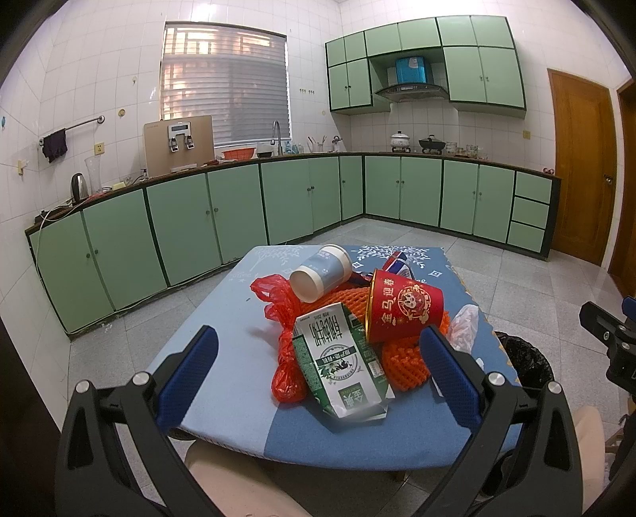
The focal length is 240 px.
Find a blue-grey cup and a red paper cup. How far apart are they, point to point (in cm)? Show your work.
Blue-grey cup: pixel (322, 272), depth ≈ 32.6 cm
Red paper cup: pixel (406, 306), depth ≈ 24.5 cm
Gap in the image plane ≈ 9.3 cm
Depth gap = 32.6 - 24.5 = 8.1 cm
Straight-line distance = √(gap in the image plane² + depth gap²) = √(9.3² + 8.1²) = 12.3 cm
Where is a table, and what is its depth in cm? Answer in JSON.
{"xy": [223, 381], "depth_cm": 28.5}
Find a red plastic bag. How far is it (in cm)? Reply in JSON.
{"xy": [284, 314], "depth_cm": 32.9}
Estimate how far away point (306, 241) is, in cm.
224.8
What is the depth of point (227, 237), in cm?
170.0
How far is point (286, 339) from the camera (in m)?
0.303
